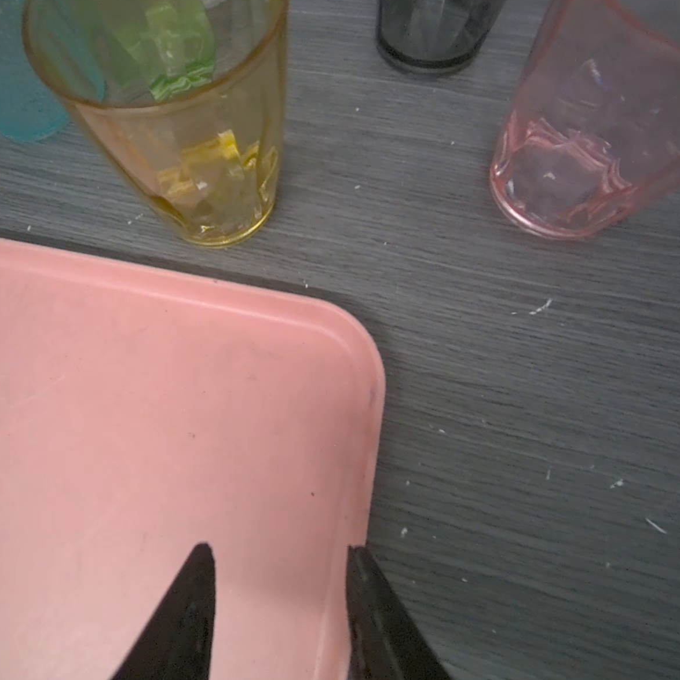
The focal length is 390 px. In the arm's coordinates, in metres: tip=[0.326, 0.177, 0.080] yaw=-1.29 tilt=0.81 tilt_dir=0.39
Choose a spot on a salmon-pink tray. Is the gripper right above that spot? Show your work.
Salmon-pink tray: at (26, 415)
Spot straight below the gripper: (300, 532)
Offset right in the image ~ -0.123 m
Offset up in the image ~ 0.046 m
Image right, in the arm's axes = (cos(yaw), sin(yaw)) = (cos(-1.29), sin(-1.29)) = (0.277, -0.961)
Image up, in the arm's axes = (-sin(yaw), cos(yaw)) = (0.961, 0.277)
Move = offset right * image right + offset up * image up = -0.123 * (0.277, -0.961) + 0.046 * (0.961, 0.277) = (0.010, 0.131) m
Target = tip + move = (0.326, 0.177) + (0.010, 0.131) = (0.336, 0.308) m
Distance to move = sqrt(0.010**2 + 0.131**2) = 0.131 m
Lined up (within 0.02 m)? 0.131 >= 0.02, so no
